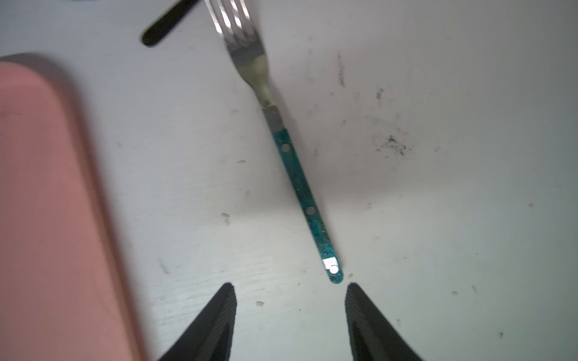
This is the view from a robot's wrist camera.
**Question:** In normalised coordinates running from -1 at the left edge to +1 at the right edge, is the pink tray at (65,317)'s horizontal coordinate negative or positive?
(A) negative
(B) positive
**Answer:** (A)

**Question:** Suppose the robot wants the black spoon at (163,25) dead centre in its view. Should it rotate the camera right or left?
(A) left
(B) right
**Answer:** (A)

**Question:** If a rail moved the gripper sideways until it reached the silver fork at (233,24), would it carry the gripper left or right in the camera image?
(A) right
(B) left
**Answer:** (B)

